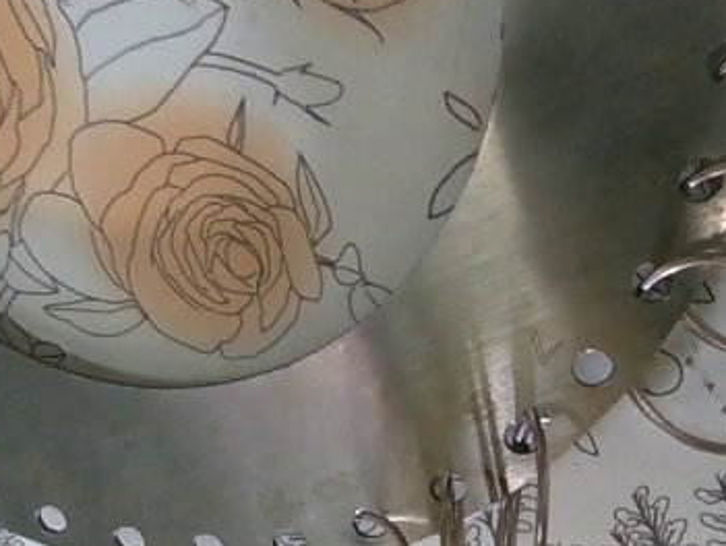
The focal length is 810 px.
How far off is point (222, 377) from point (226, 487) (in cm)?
1.4

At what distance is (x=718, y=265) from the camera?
0.082 metres

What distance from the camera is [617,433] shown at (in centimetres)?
9.1

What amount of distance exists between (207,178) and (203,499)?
0.135 ft

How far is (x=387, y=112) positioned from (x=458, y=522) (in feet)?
0.162

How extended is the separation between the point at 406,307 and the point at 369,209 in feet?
0.039

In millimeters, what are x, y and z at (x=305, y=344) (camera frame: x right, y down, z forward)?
(-7, 9, 100)

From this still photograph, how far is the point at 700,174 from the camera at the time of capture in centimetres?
8.1

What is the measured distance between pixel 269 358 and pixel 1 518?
4.9 cm

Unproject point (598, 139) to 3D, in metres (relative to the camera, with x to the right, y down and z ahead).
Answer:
(0.025, -0.014, 0.084)

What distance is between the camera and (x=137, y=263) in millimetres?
104

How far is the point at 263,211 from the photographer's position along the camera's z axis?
0.321 ft

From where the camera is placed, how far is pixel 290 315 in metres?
0.100

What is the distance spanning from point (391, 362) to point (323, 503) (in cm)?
2.1

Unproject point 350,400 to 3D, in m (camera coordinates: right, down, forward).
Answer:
(-0.001, 0.015, 0.097)

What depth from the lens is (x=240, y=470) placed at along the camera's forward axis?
0.338 feet

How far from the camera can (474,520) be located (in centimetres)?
9.8

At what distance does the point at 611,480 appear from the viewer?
0.092 metres
